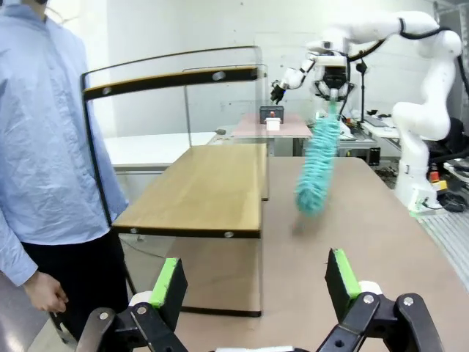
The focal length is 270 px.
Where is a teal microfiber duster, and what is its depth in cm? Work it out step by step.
Position in the image: (321, 150)
Opposite edges: (305, 154), (332, 161)
Apparent size = √((332 − 305)² + (161 − 154)²) = 28 px
Actual size ≈ 6.6 cm
Distance = focal length × actual size ÷ apparent size = 270 × 6.6 ÷ 28 = 63.6 cm
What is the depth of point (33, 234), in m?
0.46
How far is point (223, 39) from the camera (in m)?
3.19
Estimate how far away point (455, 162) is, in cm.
100.5
